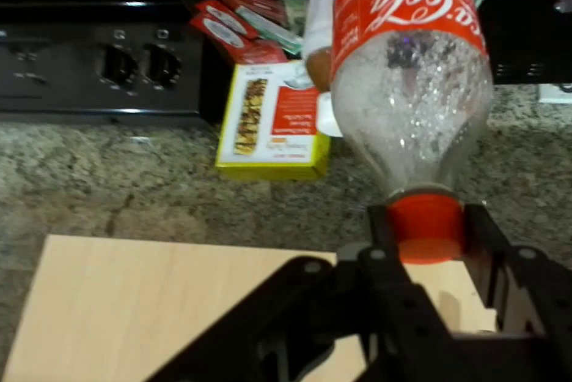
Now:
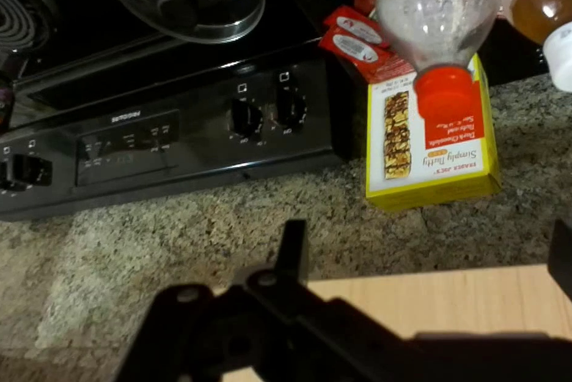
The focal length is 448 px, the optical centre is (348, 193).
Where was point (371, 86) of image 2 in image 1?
[238, 65]
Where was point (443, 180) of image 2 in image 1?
[279, 164]
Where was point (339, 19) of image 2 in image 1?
[209, 8]
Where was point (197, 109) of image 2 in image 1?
[69, 45]
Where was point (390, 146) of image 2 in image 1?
[243, 125]
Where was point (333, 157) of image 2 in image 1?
[200, 120]
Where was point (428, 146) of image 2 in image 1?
[273, 132]
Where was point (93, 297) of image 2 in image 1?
out of view
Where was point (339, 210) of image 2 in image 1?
[200, 167]
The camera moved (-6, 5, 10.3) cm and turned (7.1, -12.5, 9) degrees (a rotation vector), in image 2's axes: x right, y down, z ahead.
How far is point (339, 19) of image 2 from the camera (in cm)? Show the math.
Same point in image 1: (209, 8)
Lens distortion: small
Without the rotation = (209, 8) rotated by (-7.1, 12.5, -9) degrees = (293, 91)
Shift in y = 91 - 19 = 72 px
Pixels from centre = 91 - 193 = -102 px
Depth = (focal length * move down - pixels from centre * move ahead) / shift = (448 * 5 - (-102) * 10.3) / 72 = (2240 - (-1050.6)) / 72 = 3290.6 / 72 = 45.7 cm
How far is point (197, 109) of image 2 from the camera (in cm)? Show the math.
Same point in image 1: (69, 45)
Lens distortion: small
Without the rotation = (69, 45) rotated by (-7.1, 12.5, -9) degrees = (182, 148)
Shift in y = 148 - 109 = 39 px
Pixels from centre = 148 - 193 = -45 px
Depth = (focal length * move down - pixels from centre * move ahead) / shift = (448 * 5 - (-45) * 10.3) / 39 = (2240 - (-463.5)) / 39 = 2703.5 / 39 = 69.3 cm
